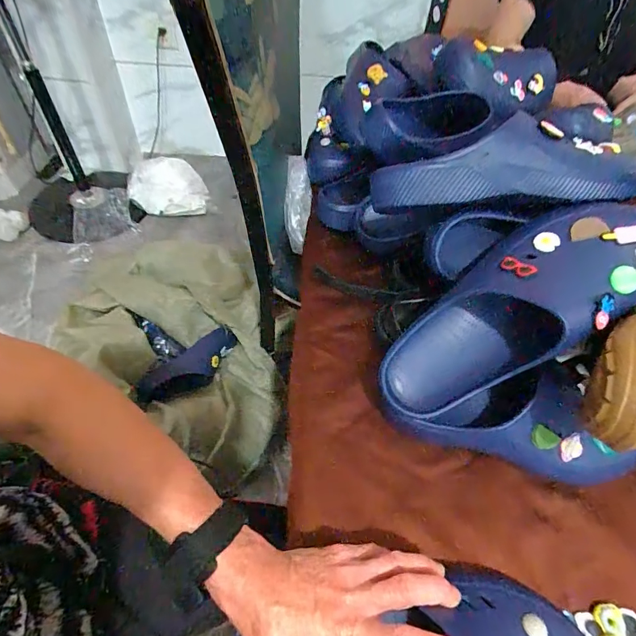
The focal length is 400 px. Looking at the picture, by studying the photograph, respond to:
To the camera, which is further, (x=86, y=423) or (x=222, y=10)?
(x=222, y=10)

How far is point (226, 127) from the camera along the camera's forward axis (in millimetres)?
539

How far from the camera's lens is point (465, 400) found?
0.385 metres

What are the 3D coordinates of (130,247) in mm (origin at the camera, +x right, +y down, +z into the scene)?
(-638, -239, 1368)

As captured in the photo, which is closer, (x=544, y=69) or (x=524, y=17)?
(x=544, y=69)

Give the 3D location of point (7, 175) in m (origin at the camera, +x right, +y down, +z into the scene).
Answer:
(-1.221, -0.559, 1.575)

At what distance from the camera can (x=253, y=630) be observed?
27.6 cm

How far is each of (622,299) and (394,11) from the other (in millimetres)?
1528

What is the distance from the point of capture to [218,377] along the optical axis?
3.354ft

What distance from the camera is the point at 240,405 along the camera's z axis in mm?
994

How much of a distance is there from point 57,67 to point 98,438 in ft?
5.849

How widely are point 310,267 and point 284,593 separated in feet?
1.842

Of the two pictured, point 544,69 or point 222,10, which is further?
point 544,69

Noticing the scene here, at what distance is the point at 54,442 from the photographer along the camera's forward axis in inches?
10.94

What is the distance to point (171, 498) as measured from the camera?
29.4cm

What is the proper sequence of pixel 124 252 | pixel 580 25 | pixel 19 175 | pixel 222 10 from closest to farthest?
pixel 222 10 → pixel 580 25 → pixel 124 252 → pixel 19 175

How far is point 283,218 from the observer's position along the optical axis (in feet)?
2.389

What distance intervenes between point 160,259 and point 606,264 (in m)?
1.134

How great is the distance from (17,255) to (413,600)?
5.465ft

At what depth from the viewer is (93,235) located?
145.4cm

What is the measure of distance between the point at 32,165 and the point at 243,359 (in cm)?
128.1

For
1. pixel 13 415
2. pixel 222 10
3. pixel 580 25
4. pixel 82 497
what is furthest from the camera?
pixel 580 25

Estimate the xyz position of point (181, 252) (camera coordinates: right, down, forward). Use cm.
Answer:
(-41.0, -19.7, 120.4)
